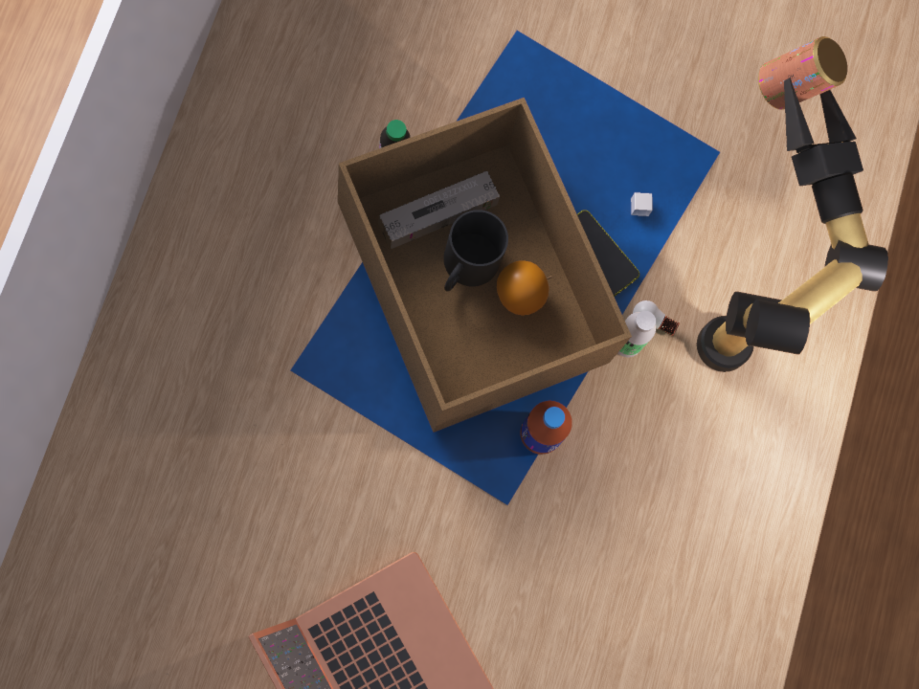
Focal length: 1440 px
depth at the can near (804, 72) = 2.04 m
farthest of the point at (39, 104) and the bottle near (638, 332) = The point at (39, 104)
the cube near (641, 204) camera distance = 2.30 m
measured depth of the point at (460, 611) = 2.14 m
